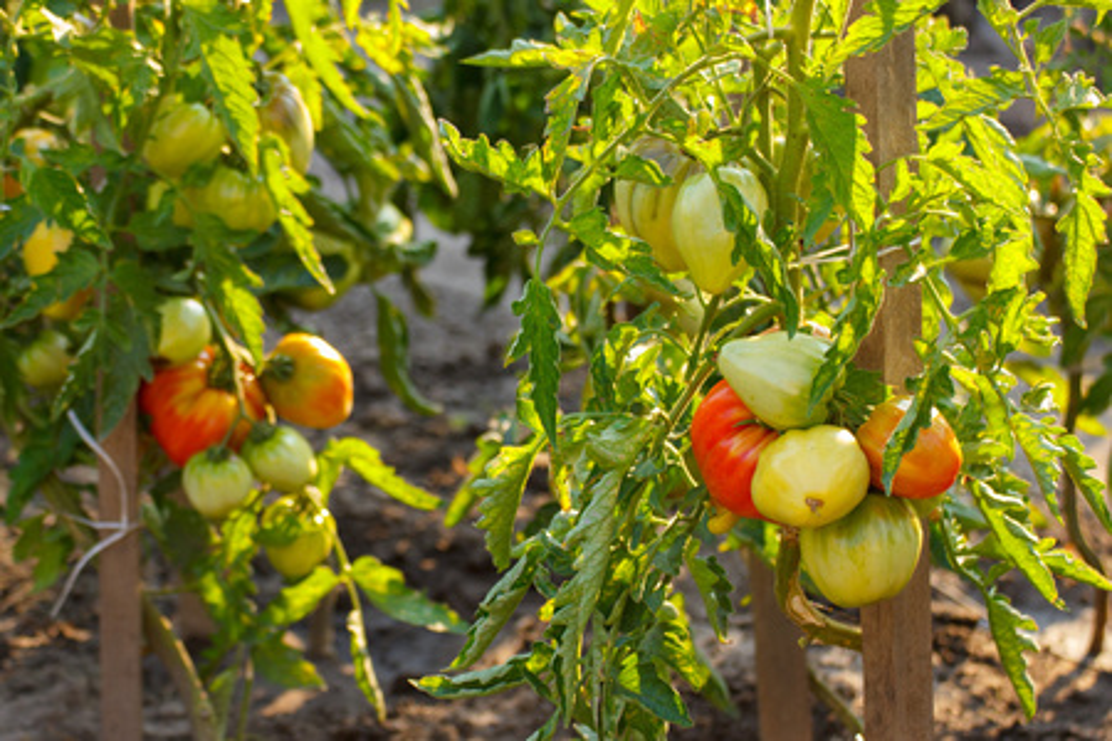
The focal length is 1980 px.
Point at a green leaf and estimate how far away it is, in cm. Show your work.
Pixel: (584, 581)
Edges: (567, 712), (611, 470)
Size in the image = sqrt((611 - 567)**2 + (712 - 470)**2) = 246 px
Actual size ~ 13.0 cm
Distance = focal length * actual size / size in the image = 1980 * 13.0 / 246 = 104.6 cm
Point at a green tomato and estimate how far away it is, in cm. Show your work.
Pixel: (653, 201)
Edges: (653, 258), (656, 139)
Size in the image = sqrt((656 - 653)**2 + (258 - 139)**2) = 119 px
Actual size ~ 6.7 cm
Distance = focal length * actual size / size in the image = 1980 * 6.7 / 119 = 111.5 cm
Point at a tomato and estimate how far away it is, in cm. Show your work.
Pixel: (727, 448)
Edges: (720, 381), (737, 512)
Size in the image = sqrt((737 - 720)**2 + (512 - 381)**2) = 132 px
Actual size ~ 7.2 cm
Distance = focal length * actual size / size in the image = 1980 * 7.2 / 132 = 108.0 cm
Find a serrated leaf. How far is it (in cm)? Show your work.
Pixel: (539, 351)
Edges: (532, 280), (554, 445)
Size in the image = sqrt((554 - 532)**2 + (445 - 280)**2) = 166 px
Actual size ~ 8.6 cm
Distance = focal length * actual size / size in the image = 1980 * 8.6 / 166 = 102.6 cm
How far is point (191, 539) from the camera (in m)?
1.632
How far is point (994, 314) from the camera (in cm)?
105.2
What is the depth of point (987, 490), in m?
1.099
